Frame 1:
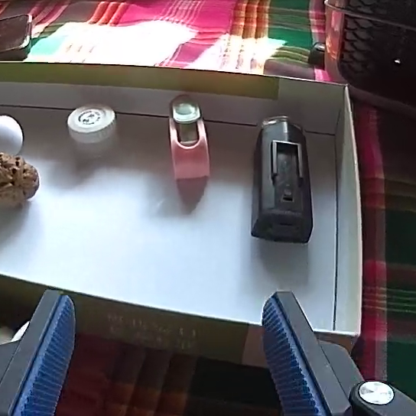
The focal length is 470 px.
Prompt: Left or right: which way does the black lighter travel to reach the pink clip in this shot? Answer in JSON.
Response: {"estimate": "left"}

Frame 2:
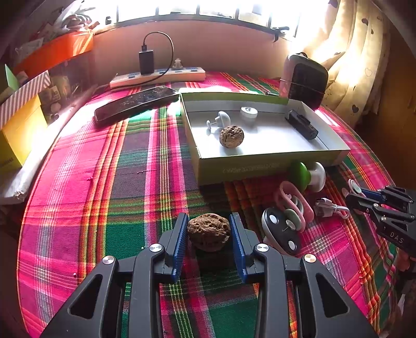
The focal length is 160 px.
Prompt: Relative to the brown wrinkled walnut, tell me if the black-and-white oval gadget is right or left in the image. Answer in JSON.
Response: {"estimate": "right"}

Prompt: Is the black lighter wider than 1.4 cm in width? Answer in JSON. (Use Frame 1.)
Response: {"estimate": true}

